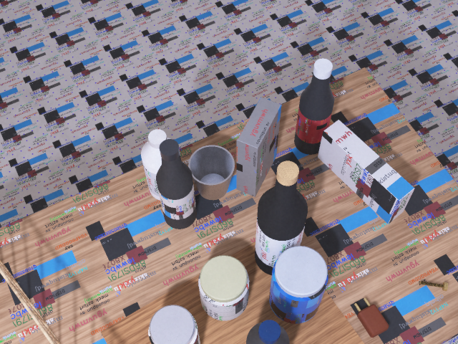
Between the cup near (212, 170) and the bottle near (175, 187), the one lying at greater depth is the cup.
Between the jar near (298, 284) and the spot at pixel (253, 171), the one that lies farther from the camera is the spot at pixel (253, 171).
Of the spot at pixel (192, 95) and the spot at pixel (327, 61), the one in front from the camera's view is the spot at pixel (327, 61).
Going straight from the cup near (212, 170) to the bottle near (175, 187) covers 18.4 centimetres.
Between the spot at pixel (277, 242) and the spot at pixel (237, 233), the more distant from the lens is the spot at pixel (237, 233).
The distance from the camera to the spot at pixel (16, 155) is 226.5 centimetres.
